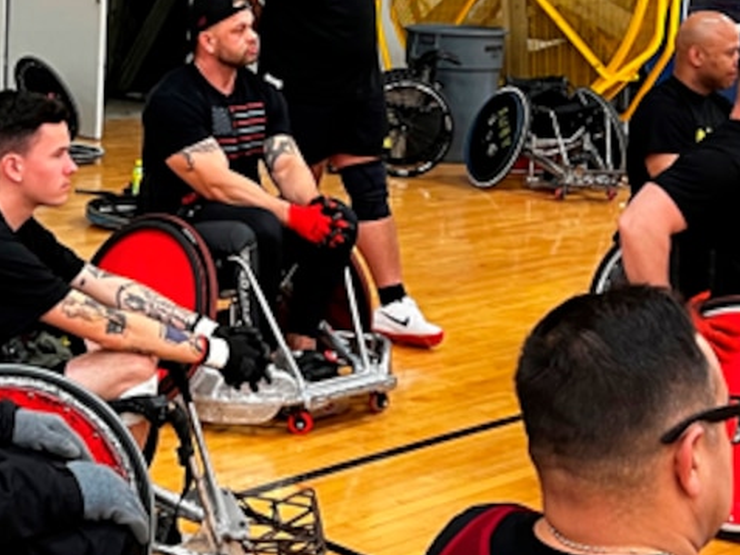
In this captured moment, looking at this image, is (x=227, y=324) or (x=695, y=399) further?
(x=227, y=324)

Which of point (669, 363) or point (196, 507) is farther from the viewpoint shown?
point (196, 507)

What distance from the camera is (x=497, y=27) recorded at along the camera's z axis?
9.45 meters

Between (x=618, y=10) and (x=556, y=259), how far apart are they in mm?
2316

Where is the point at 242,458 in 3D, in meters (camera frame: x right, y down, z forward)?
(-0.34, 0.48, 4.20)

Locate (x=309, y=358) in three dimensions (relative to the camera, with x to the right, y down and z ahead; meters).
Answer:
(-0.18, 0.24, 4.60)

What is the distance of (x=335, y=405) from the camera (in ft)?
15.3

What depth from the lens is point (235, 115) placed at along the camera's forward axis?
4.63 meters

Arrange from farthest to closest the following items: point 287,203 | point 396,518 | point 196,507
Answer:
point 287,203 > point 396,518 > point 196,507

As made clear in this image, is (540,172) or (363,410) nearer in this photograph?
(363,410)

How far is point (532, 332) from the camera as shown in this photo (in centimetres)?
164

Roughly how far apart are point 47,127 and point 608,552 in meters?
2.08

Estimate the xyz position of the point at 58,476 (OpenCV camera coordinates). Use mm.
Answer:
(-440, 282, 2204)

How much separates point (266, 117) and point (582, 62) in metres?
4.65

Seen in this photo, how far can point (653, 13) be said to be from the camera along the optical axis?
28.0 ft

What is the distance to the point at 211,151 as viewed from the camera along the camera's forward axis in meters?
4.49

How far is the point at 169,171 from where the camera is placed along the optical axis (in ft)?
15.0

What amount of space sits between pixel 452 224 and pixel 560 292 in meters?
1.39

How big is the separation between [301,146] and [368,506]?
1689 mm

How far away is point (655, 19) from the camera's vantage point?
854 centimetres

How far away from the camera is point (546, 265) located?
22.4 feet

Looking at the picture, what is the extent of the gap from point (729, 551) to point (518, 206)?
4.51 metres

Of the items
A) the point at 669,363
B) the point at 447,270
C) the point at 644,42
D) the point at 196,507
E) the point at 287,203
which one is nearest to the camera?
the point at 669,363
